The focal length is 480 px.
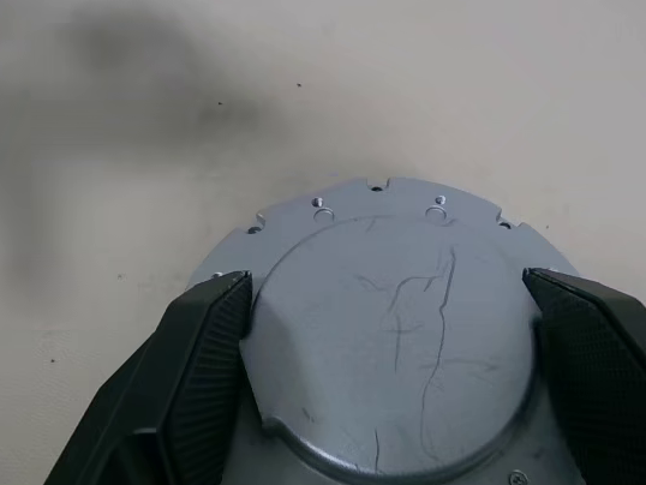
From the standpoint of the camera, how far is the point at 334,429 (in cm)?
8.0

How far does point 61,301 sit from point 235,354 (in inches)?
2.43

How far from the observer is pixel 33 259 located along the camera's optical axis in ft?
0.419

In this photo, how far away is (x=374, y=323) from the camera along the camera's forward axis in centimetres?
9.2

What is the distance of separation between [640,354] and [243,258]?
0.248 feet

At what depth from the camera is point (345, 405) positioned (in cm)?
8.3

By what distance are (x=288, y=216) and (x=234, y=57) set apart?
95 mm

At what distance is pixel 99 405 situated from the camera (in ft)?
0.205

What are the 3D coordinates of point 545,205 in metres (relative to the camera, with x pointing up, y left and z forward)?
(0.011, -0.066, 0.139)

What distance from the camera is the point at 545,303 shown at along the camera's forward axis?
90 millimetres

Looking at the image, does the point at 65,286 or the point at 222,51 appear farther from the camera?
the point at 222,51

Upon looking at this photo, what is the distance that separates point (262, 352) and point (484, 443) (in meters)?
0.042

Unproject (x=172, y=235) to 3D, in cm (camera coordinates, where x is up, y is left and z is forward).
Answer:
(0.2, 4.2, 13.4)

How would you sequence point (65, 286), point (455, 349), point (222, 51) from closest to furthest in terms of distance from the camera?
point (455, 349), point (65, 286), point (222, 51)

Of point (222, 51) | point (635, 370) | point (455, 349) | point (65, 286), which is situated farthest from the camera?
point (222, 51)

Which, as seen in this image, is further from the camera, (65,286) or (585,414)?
(65,286)

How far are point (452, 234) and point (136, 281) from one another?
8.1cm

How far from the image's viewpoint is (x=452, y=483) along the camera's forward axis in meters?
0.077

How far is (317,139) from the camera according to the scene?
0.156 m

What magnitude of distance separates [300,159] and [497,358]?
9.0 centimetres

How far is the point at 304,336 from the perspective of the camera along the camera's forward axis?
3.58 inches

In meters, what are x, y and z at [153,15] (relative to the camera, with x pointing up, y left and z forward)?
(0.092, 0.069, 0.190)

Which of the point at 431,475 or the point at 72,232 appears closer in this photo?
the point at 431,475
